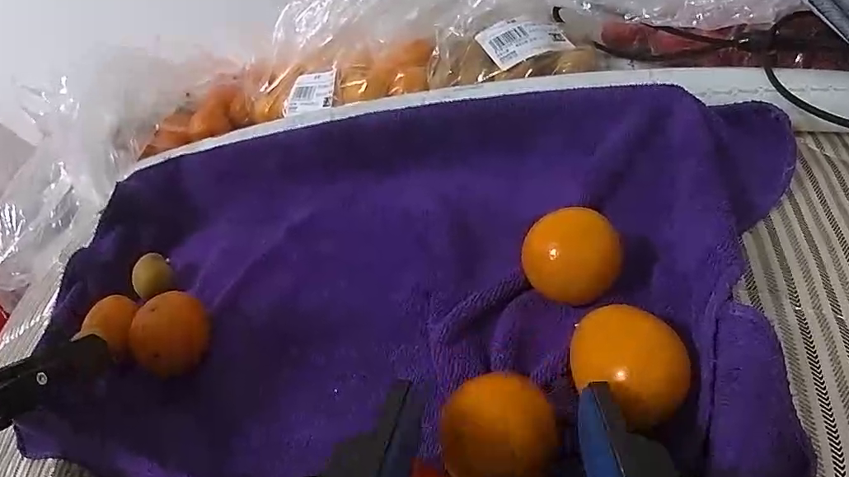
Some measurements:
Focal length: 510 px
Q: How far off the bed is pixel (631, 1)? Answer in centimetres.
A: 5.8
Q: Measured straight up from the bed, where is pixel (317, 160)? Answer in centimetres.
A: 2.2
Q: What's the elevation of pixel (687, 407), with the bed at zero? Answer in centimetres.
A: 2.2
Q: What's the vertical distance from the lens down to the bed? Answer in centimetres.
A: 14.5
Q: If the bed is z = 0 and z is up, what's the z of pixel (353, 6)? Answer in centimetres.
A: 7.1
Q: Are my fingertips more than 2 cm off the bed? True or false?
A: true
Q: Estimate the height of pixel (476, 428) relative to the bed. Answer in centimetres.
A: 4.0
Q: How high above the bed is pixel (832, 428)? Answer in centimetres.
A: 0.0
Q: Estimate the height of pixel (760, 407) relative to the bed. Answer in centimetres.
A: 3.5
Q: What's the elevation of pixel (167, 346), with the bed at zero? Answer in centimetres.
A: 2.6
